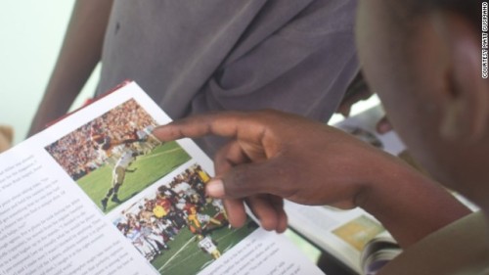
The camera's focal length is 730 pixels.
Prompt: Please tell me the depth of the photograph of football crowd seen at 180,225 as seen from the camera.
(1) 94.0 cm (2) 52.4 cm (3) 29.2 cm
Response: (2)

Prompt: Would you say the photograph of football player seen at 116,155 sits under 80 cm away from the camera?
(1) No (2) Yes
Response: (2)

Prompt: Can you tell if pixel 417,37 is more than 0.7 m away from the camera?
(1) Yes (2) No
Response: (2)

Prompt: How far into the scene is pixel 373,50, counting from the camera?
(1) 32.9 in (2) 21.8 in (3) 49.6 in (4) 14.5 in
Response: (4)

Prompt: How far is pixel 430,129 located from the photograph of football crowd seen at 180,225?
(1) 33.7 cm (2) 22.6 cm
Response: (2)

